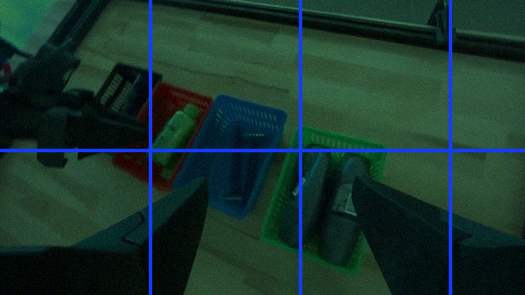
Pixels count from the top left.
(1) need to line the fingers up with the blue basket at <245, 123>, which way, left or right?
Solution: left
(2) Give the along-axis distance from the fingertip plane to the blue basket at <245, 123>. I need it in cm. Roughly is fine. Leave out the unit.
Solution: 32
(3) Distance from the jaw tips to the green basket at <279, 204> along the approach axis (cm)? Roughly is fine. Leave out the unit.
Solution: 19
